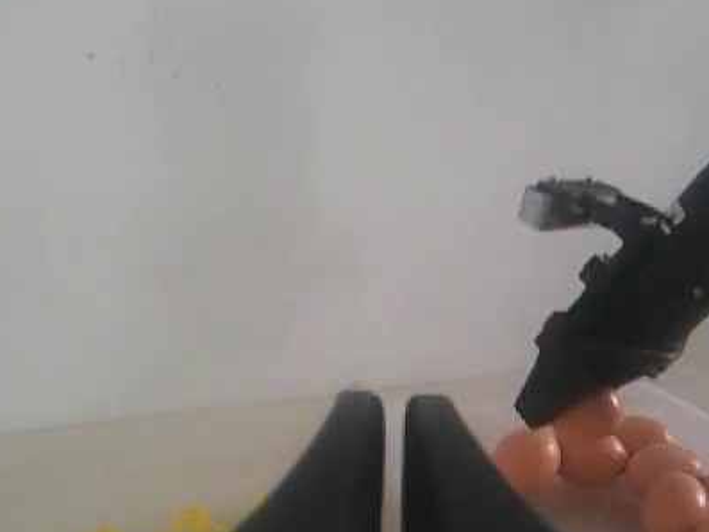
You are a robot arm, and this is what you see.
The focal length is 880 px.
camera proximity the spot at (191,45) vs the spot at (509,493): the spot at (509,493)
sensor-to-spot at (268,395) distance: 29.8 inches
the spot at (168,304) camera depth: 27.4 inches
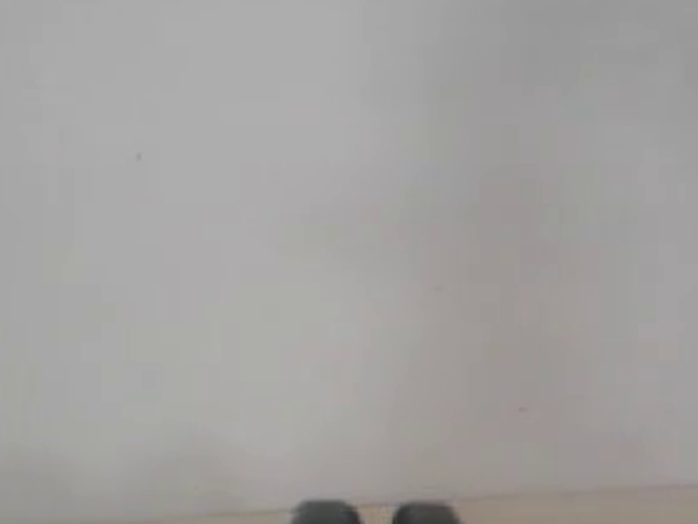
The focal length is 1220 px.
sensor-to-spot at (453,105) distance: 21.8 inches
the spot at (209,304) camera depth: 22.2 inches
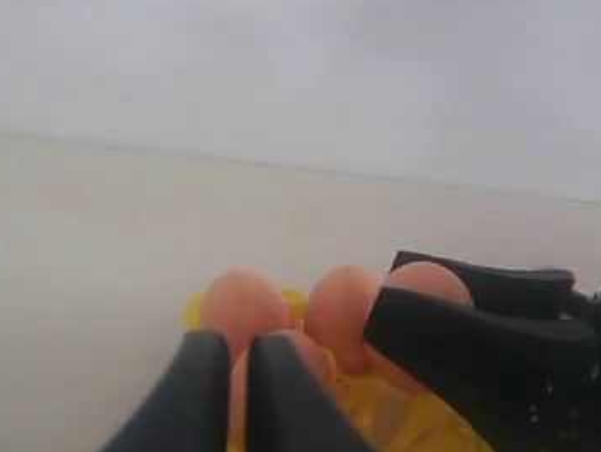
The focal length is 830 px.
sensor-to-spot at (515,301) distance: 10.8 inches
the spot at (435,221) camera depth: 24.2 inches
